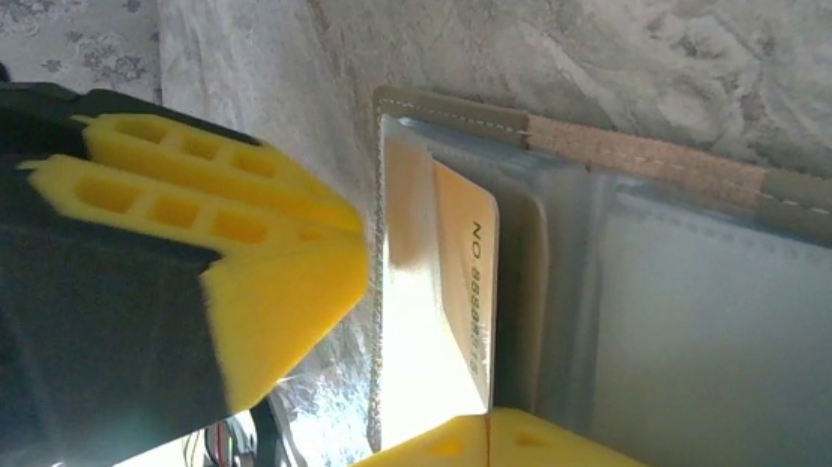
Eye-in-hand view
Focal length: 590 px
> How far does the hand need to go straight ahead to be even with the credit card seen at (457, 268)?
0.8 inches
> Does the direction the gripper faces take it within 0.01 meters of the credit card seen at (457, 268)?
no
